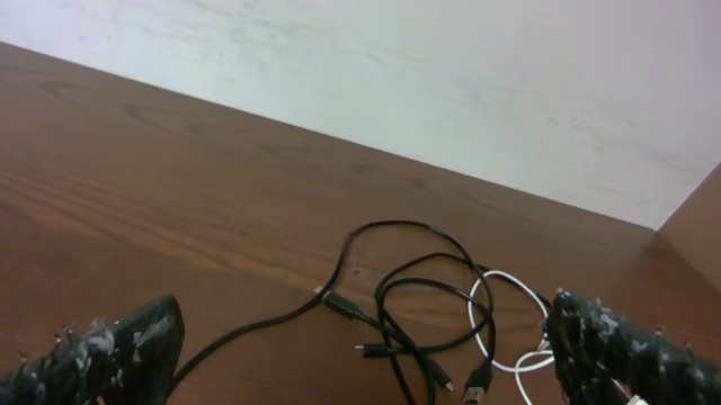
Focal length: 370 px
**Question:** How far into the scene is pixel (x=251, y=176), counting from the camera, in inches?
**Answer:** roughly 17.7 in

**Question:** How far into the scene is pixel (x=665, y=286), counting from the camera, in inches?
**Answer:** roughly 19.9 in

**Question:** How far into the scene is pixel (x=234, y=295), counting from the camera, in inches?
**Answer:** roughly 11.6 in

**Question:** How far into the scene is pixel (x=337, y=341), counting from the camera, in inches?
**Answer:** roughly 11.3 in

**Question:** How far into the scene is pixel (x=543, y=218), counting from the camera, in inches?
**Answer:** roughly 22.7 in

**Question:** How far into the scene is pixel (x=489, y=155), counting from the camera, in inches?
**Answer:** roughly 24.2 in

